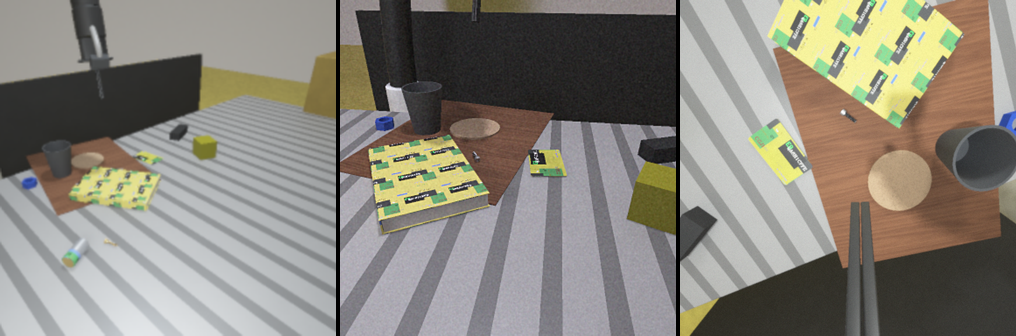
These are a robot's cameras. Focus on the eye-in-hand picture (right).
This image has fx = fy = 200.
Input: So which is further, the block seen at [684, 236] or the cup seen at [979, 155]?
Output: block
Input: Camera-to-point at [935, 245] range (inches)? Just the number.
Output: 12.6
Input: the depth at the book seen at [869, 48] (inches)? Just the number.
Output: 9.2
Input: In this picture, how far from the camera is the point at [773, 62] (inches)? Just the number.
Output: 10.6
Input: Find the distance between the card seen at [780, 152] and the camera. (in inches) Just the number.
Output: 11.7
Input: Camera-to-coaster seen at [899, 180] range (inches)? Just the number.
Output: 11.5
